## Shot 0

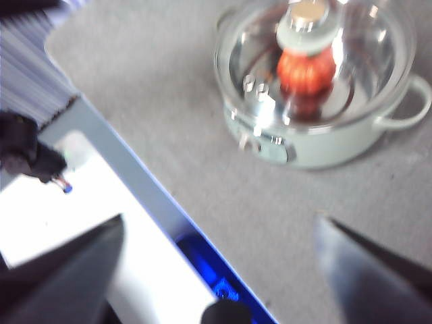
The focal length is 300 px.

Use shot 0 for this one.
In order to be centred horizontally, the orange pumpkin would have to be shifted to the left.
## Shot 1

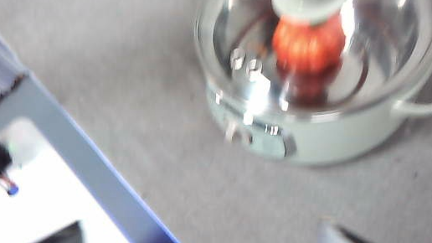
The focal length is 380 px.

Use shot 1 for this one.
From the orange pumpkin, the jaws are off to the left as seen in the photo.
